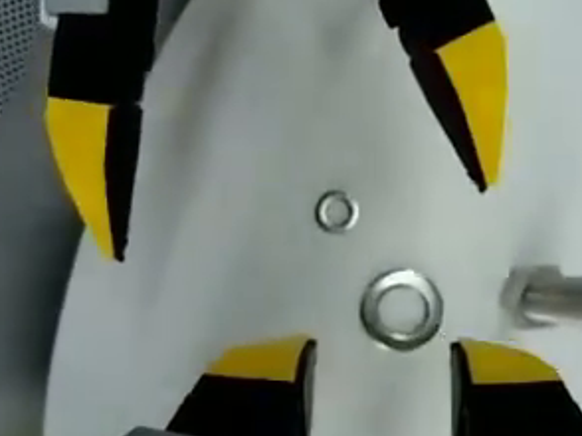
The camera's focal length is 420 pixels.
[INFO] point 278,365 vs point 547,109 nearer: point 278,365
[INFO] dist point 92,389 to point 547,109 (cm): 27.6
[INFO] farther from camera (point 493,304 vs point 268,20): point 268,20
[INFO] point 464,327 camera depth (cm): 17.3
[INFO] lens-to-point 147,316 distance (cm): 19.2
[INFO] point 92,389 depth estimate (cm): 19.2
